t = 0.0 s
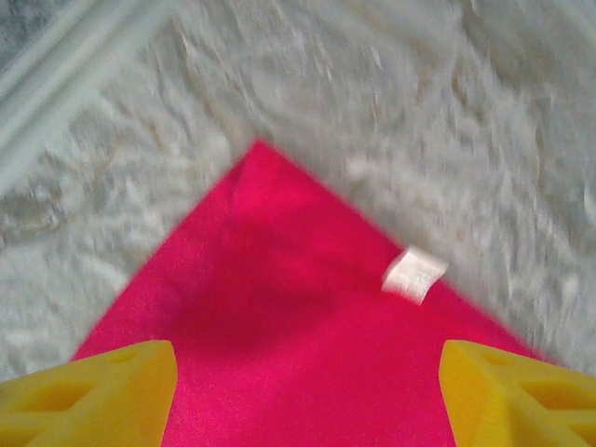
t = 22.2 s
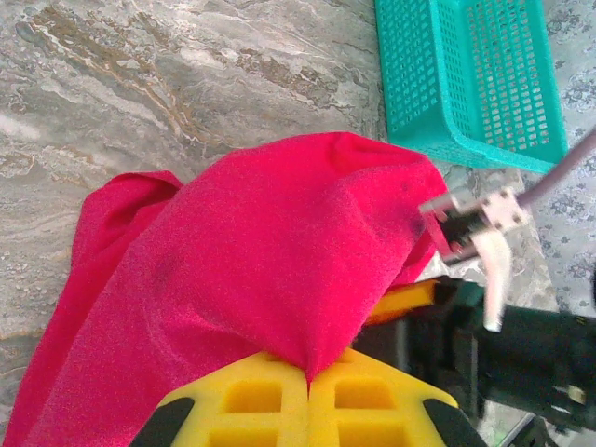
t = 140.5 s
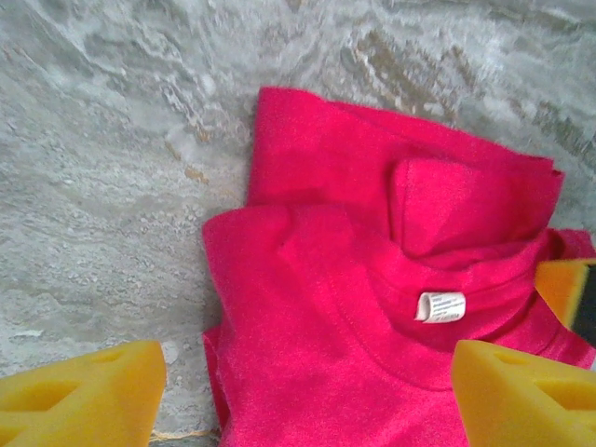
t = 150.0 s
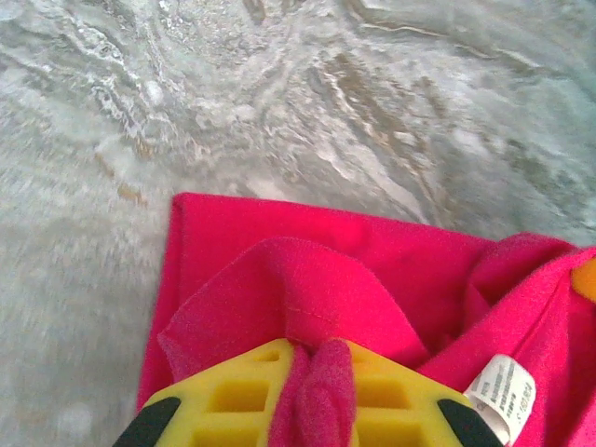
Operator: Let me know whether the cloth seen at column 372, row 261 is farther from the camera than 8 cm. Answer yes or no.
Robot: Yes
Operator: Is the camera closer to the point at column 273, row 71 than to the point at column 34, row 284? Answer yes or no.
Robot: No
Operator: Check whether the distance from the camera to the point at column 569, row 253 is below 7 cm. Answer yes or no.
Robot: No
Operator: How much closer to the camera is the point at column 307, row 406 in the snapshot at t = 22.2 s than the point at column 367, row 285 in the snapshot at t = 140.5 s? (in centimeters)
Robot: 10.9 cm
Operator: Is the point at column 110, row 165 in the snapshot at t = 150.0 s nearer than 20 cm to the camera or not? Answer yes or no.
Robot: Yes
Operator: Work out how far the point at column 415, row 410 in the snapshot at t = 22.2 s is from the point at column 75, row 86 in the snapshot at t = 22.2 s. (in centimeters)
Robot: 30.7 cm
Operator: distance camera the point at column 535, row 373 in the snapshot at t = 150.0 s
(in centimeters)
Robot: 11.5 cm
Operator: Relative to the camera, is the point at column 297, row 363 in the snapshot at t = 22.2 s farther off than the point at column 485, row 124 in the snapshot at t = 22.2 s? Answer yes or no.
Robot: No
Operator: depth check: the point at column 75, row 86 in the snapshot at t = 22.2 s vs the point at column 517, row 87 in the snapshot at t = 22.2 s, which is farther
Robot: The point at column 517, row 87 in the snapshot at t = 22.2 s
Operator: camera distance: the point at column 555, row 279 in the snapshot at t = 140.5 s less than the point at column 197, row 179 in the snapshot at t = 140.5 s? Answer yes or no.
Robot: No
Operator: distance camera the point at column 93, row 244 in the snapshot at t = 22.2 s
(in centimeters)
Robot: 24.2 cm
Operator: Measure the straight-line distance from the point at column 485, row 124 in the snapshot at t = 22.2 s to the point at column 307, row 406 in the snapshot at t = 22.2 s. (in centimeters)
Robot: 58.3 cm
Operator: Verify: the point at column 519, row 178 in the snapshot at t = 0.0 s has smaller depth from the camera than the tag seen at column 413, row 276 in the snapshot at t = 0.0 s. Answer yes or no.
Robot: No
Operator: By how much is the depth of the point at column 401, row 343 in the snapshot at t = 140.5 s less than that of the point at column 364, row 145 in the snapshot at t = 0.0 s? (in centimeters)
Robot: 8.5 cm
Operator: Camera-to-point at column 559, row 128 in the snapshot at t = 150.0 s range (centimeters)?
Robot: 31.4 cm
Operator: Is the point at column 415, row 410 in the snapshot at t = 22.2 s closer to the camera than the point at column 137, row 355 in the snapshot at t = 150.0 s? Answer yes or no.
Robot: Yes
